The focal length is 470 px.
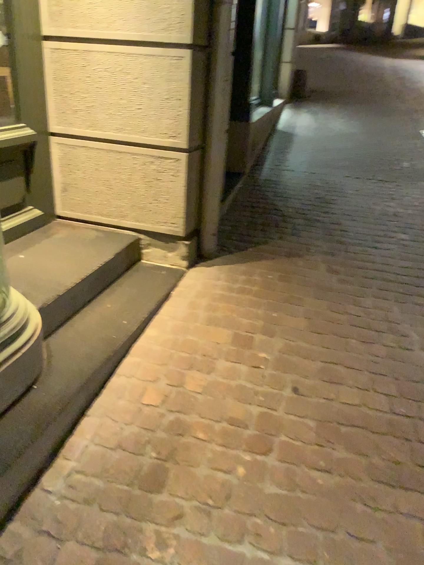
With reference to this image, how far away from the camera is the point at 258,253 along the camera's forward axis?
2.91m

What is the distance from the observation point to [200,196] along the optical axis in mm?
2756

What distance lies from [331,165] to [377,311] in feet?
8.97

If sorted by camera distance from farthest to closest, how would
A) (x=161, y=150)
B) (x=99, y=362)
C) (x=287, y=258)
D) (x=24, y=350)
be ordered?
1. (x=287, y=258)
2. (x=161, y=150)
3. (x=99, y=362)
4. (x=24, y=350)

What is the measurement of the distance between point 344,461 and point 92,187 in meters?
1.94

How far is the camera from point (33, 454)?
4.75 ft

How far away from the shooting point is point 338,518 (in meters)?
1.39

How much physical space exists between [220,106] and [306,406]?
1741 millimetres

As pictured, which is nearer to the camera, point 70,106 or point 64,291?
point 64,291

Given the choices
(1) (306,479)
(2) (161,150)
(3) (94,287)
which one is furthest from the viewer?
(2) (161,150)

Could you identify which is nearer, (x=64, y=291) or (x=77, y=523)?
(x=77, y=523)

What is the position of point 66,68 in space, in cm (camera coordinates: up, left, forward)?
(109, 76, 245)

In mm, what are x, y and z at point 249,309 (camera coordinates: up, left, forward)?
(-165, -194, 2369)

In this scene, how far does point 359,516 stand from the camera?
1405 millimetres

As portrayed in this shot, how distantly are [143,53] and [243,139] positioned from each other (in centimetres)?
223

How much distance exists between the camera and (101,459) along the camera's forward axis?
1.53m

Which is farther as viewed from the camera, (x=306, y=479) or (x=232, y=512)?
(x=306, y=479)

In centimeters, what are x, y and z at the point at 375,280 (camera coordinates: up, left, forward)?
(-2, -95, 270)

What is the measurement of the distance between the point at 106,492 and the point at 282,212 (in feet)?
8.47

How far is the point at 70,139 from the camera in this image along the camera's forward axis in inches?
102

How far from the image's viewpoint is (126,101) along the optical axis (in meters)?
2.43

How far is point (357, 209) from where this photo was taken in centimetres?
373

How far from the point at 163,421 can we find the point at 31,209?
1539 millimetres
